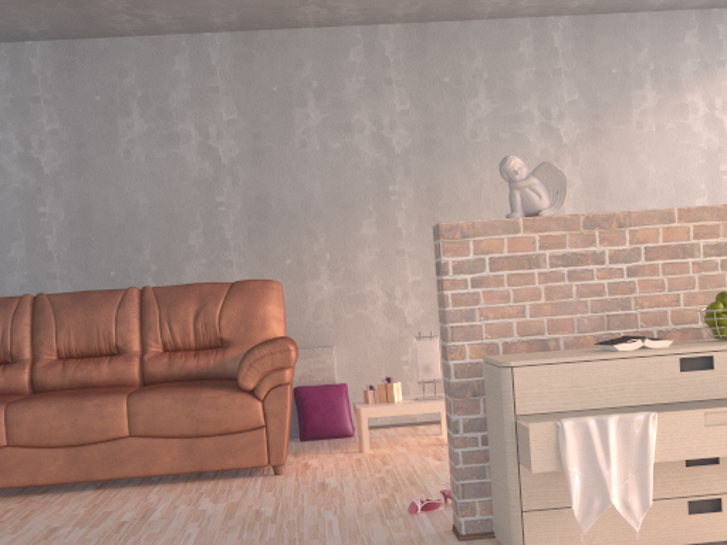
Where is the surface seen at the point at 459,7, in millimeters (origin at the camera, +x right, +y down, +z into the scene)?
(566, -1546, 7485)

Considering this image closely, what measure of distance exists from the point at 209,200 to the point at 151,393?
201 centimetres

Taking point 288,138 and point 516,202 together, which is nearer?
point 516,202

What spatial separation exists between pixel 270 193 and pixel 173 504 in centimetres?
281

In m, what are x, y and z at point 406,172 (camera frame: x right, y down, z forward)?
(0.27, -0.61, 7.82)

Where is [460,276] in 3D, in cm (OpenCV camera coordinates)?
(32, 1, 414)

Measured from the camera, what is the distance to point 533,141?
25.8 feet

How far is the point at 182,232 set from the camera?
7748 millimetres

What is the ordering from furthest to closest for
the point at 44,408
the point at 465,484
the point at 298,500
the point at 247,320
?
the point at 247,320 → the point at 44,408 → the point at 298,500 → the point at 465,484

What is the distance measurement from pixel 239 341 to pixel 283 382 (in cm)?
75

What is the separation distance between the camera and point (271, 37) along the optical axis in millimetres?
7795

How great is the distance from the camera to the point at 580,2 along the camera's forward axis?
24.7 feet

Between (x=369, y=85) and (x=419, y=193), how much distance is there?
721 mm

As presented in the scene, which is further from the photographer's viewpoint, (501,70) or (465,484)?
(501,70)

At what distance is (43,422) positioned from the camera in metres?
5.94

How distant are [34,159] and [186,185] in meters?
0.90

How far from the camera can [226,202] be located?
25.5 feet

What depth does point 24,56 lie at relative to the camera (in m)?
7.73

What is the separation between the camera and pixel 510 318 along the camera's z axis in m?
4.15

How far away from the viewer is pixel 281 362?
6011 millimetres

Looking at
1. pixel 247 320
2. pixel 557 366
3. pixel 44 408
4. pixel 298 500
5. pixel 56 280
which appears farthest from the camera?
pixel 56 280

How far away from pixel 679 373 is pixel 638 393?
0.14m

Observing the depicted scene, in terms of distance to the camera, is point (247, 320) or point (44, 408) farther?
point (247, 320)
